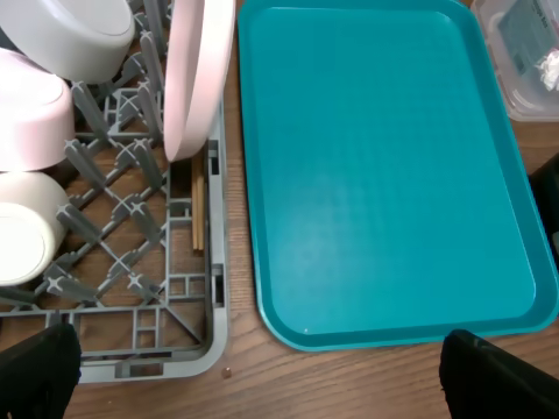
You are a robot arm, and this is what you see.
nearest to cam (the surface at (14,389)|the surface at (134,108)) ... The surface at (14,389)
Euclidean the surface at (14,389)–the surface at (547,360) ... 0.448m
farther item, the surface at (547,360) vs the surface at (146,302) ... The surface at (547,360)
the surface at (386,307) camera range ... 0.365m
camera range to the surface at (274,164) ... 0.395m
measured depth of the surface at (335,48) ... 0.456m
